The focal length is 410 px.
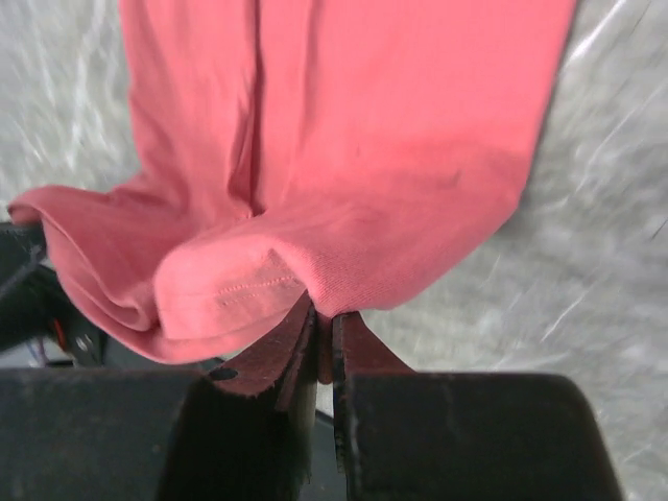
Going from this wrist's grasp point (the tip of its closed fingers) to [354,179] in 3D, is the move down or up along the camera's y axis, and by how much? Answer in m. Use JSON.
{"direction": "up", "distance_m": 0.056}

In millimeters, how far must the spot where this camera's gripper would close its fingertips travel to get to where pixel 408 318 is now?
111

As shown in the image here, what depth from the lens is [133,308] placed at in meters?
0.205

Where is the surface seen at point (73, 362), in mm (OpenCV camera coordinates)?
(-296, 126, 448)

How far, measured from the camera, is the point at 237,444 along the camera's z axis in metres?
0.051

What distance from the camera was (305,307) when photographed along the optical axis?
0.122 m

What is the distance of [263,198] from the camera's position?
26.0 cm

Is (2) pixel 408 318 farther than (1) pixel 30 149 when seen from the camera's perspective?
No

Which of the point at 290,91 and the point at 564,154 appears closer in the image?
the point at 564,154

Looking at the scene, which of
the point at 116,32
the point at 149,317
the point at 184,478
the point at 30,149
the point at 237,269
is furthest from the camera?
the point at 30,149

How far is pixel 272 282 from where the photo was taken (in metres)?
0.166

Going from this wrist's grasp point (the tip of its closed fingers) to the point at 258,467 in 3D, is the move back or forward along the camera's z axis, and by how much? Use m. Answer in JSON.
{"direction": "back", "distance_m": 0.090}

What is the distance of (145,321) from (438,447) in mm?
199

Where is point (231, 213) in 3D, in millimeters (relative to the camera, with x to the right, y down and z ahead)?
(-71, -23, 263)

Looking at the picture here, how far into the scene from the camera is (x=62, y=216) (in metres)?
0.215

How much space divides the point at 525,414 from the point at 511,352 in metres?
0.213

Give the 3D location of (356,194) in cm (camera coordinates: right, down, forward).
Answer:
(0.8, -2.8, 21.7)

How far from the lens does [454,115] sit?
0.194 meters

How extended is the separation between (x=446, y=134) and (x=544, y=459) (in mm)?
187

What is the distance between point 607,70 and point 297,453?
0.614 ft

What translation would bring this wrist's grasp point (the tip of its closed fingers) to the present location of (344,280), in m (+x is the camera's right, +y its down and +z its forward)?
(0.006, -0.009, -0.024)

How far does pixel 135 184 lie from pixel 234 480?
26.0 centimetres

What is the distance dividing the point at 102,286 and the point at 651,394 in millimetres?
275

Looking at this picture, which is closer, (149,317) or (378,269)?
(378,269)

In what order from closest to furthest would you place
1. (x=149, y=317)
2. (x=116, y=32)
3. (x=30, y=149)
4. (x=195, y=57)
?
(x=149, y=317) → (x=195, y=57) → (x=116, y=32) → (x=30, y=149)

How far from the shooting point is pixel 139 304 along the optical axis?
199mm

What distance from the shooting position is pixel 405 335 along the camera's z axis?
252mm
